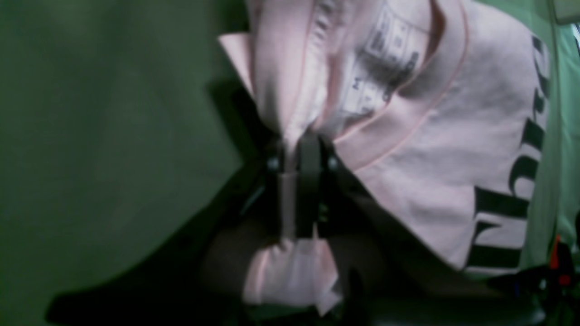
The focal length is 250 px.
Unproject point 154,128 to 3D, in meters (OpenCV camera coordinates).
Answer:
(-0.061, -0.016, 0.106)

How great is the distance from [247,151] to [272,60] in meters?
0.05

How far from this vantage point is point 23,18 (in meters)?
0.09

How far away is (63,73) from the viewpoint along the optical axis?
0.303 feet

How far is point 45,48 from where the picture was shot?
0.295ft

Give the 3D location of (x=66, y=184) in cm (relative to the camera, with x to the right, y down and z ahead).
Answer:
(-8.6, 0.7, 9.1)

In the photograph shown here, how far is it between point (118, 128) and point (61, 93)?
0.072 feet

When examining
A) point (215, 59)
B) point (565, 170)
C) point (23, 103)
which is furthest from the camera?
point (565, 170)

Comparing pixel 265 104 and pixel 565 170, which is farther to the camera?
pixel 565 170

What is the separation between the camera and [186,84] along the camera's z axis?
11.4 centimetres

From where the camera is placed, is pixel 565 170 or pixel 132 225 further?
pixel 565 170

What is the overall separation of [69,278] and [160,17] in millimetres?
113

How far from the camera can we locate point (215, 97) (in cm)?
12.0

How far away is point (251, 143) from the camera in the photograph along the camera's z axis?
0.419 ft

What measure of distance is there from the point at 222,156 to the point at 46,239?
0.233ft

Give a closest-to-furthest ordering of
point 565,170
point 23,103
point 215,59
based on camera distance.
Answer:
point 23,103 < point 215,59 < point 565,170

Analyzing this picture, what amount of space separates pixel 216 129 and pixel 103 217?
58 millimetres

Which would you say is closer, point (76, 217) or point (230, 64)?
point (76, 217)

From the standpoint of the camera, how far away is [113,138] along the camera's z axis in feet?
0.33

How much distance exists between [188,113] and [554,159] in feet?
1.91

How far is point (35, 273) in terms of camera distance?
0.280 ft

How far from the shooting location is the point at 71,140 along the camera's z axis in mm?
92

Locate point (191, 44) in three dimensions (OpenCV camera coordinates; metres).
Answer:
(-0.049, -0.058, 0.116)
